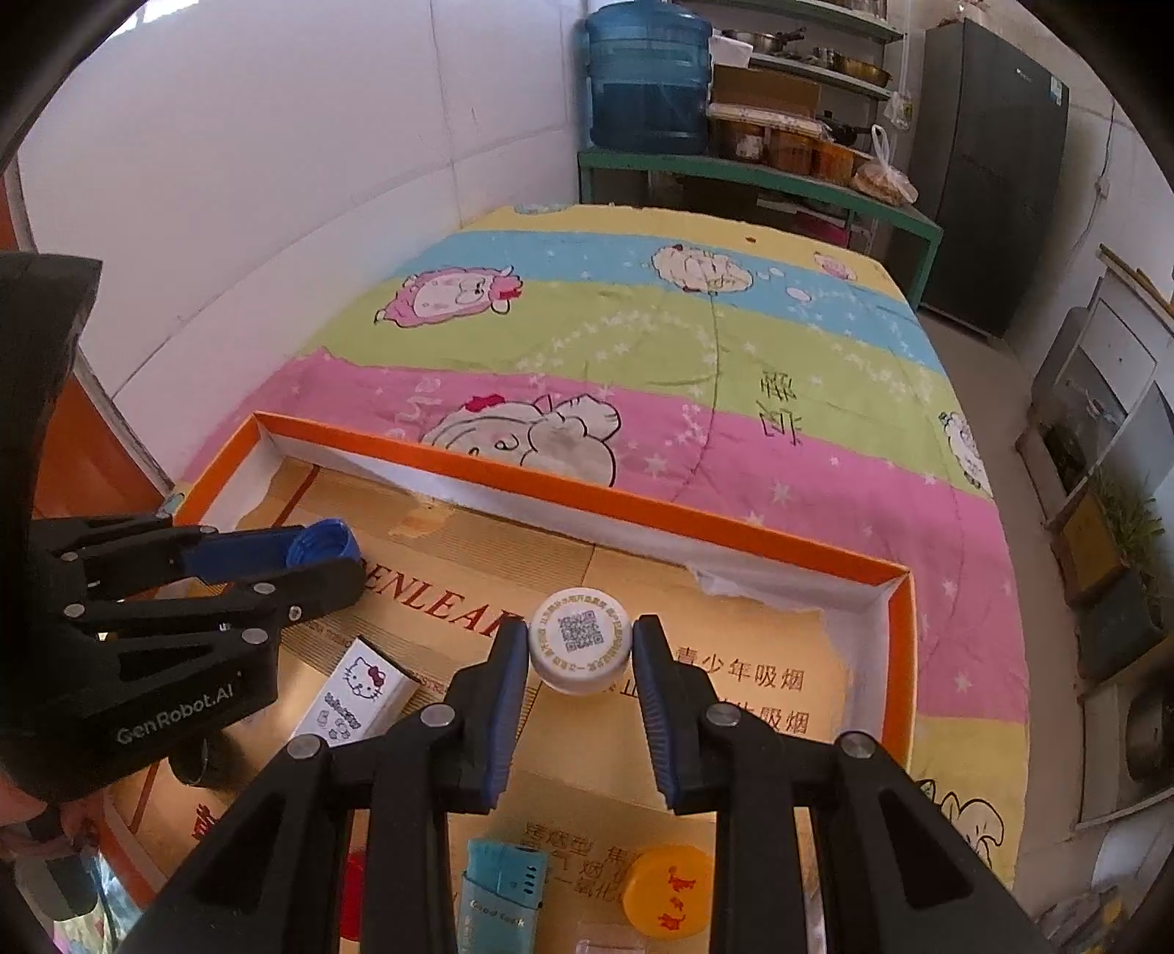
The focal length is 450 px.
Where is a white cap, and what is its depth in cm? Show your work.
Location: (582, 641)
Opposite edges: (580, 587), (580, 694)
Apparent size = 694 - 587 = 107 px
Actual size ≈ 3.1 cm
Depth = focal length × actual size / apparent size = 450 × 3.1 / 107 = 13.0 cm
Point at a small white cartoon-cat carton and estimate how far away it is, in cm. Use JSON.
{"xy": [358, 696], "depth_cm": 12.0}
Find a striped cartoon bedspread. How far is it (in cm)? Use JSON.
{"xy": [661, 353], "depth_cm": 25.0}
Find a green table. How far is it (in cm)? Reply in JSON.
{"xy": [756, 177], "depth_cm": 68.1}
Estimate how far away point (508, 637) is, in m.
0.108
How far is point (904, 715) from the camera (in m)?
0.098
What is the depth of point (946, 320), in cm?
138.9
